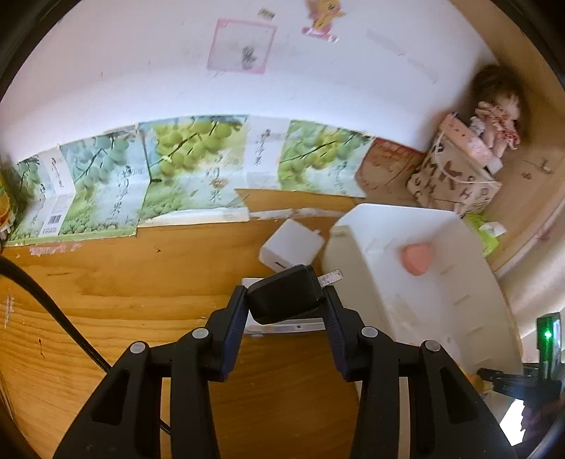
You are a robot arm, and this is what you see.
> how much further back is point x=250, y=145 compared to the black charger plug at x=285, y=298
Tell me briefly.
The range offset of point x=250, y=145 beyond the black charger plug at x=285, y=298 is 19.8 centimetres.
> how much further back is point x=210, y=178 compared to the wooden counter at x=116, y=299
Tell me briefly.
The range offset of point x=210, y=178 beyond the wooden counter at x=116, y=299 is 14.5 centimetres.
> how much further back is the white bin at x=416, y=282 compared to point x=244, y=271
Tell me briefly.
The range offset of the white bin at x=416, y=282 beyond point x=244, y=271 is 4.0 centimetres.
